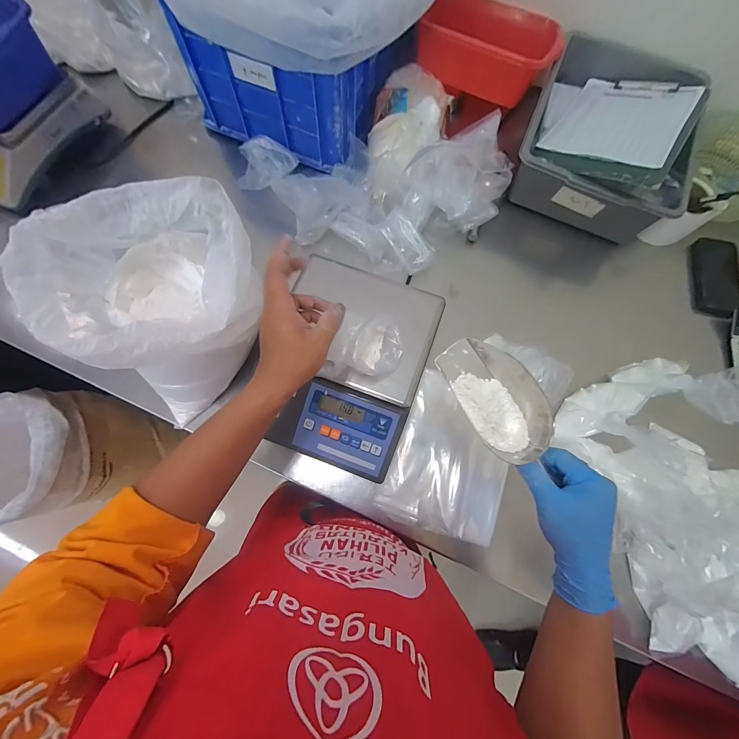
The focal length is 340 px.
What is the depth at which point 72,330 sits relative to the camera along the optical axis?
35.3 cm

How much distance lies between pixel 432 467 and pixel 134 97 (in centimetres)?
109.5

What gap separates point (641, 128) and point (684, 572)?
2.581ft

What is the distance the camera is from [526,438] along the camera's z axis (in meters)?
0.390

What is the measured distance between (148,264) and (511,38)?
0.842m

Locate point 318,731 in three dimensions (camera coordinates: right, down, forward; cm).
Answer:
(-2.6, 18.7, 17.4)

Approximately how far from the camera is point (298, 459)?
0.568m

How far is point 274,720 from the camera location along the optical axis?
16.8 centimetres

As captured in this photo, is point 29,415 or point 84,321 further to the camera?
point 29,415

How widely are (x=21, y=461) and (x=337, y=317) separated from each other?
3.260 ft

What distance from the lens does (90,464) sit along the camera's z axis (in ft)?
2.989

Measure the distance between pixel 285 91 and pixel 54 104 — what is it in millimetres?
453

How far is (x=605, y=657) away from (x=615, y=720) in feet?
0.173

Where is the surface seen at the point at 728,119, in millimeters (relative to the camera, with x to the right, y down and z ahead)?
(794, -554, 744)

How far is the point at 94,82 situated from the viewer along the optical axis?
0.827m

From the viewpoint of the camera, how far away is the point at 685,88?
2.276 feet

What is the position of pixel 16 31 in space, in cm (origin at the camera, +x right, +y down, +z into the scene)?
(-58.8, -56.3, 56.0)

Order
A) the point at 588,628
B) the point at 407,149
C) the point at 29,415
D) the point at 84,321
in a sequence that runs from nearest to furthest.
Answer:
the point at 588,628
the point at 84,321
the point at 407,149
the point at 29,415

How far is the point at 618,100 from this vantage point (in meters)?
0.732

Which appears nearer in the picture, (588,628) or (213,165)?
(588,628)

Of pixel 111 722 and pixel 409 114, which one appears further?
pixel 409 114

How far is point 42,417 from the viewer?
2.662 ft

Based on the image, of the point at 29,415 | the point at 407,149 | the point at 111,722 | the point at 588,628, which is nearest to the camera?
the point at 111,722
